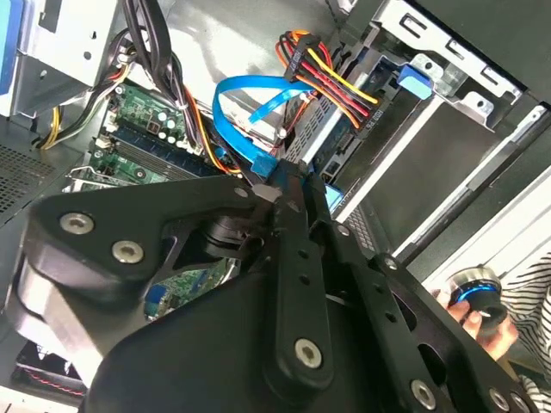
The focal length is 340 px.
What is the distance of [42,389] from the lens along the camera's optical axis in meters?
0.295

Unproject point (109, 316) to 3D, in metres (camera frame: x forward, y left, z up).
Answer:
(0.066, 0.032, -0.022)

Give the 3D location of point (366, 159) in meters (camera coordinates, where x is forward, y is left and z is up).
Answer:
(0.195, -0.053, 0.026)

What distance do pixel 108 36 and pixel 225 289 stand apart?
0.452 ft

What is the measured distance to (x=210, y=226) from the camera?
0.341 feet

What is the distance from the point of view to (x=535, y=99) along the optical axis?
0.160 meters

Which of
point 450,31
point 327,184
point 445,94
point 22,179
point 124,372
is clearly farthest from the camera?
point 22,179

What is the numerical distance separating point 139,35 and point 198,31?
0.347 feet

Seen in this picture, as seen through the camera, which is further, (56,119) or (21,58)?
(56,119)

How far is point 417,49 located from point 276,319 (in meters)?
0.139

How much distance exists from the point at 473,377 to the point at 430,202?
0.163 meters

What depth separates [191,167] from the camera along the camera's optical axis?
12.79 inches

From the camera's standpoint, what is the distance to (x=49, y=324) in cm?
6.7

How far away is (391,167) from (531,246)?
26.7 cm

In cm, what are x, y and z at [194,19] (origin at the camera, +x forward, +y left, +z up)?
(29.1, 6.8, 16.0)

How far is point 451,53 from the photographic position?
15.0 centimetres

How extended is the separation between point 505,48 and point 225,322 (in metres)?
0.161

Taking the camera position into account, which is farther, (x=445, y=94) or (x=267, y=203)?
(x=445, y=94)

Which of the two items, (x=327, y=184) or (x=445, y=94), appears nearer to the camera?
(x=445, y=94)

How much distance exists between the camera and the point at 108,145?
12.55 inches

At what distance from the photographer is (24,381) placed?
0.961 feet

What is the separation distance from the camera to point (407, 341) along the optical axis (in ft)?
0.256

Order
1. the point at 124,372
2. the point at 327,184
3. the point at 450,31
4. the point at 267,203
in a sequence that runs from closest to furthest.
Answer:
the point at 124,372 < the point at 267,203 < the point at 450,31 < the point at 327,184
